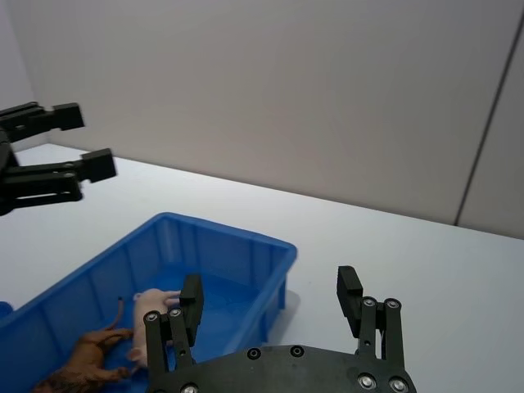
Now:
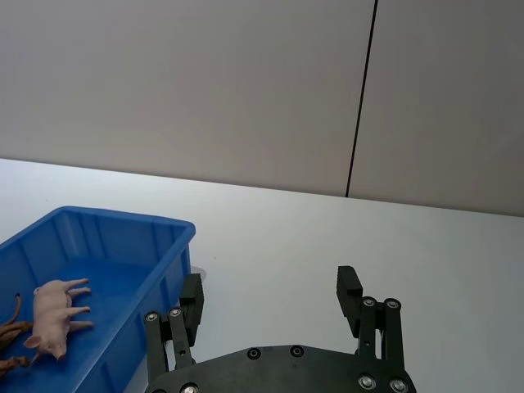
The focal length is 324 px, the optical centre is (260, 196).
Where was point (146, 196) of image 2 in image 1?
[236, 204]
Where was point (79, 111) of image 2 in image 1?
[179, 115]
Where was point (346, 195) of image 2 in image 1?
[456, 223]
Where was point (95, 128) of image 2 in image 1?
[191, 131]
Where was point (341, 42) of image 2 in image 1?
[475, 48]
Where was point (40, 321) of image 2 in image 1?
[140, 331]
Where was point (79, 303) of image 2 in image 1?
hidden
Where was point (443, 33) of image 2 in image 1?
out of view
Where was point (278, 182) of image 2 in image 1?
[376, 202]
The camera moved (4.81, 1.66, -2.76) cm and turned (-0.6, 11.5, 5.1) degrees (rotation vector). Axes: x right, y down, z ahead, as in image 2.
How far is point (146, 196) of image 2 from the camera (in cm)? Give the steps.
In image 1: (236, 204)
Lens distortion: small
Without the rotation = (236, 204) rotated by (0.6, -11.5, -5.1) degrees = (170, 206)
Shift in x = 170 - 146 = 24 px
Pixels from centre = 170 - 260 = -90 px
Depth = (focal length * move right - pixels from centre * move ahead) / shift = (324 * 4.81 - (-90) * (-2.76)) / 24 = (1558.44 - 248.4) / 24 = 1310.04 / 24 = 54.6 cm
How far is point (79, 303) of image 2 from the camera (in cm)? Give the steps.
In image 1: hidden, so can't triangulate
Estimated depth: about 34.1 cm
